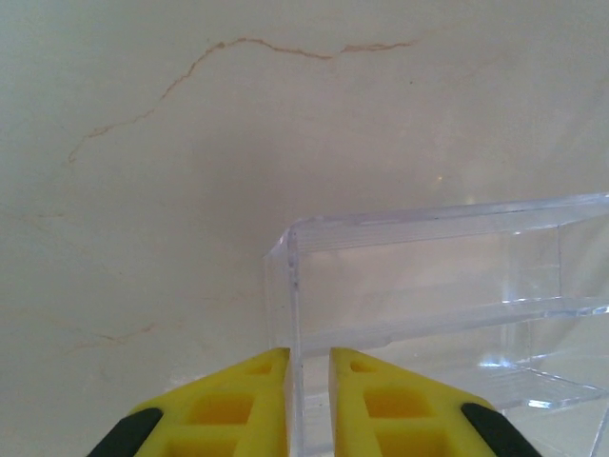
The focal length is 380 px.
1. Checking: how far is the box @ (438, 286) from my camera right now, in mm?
157
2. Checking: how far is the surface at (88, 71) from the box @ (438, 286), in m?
0.152
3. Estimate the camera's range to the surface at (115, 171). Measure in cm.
12.8
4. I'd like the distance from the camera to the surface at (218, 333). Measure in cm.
14.4
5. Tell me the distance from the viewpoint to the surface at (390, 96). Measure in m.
0.139
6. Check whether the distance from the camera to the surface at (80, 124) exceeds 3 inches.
Yes.
